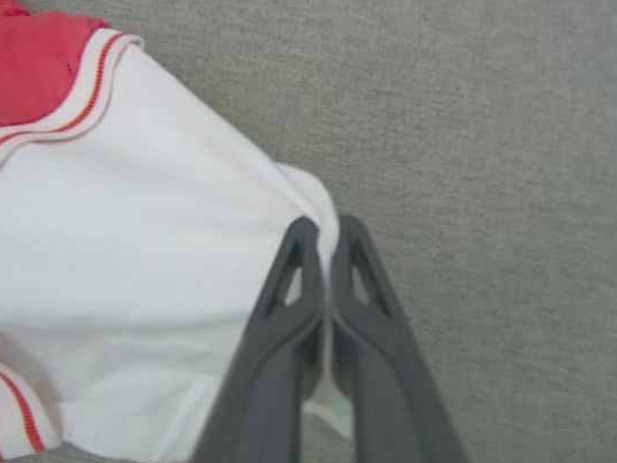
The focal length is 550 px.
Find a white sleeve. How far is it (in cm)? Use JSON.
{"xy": [117, 242], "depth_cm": 13.3}
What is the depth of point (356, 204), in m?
0.194
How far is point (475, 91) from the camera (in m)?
0.208
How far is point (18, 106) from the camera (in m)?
0.165
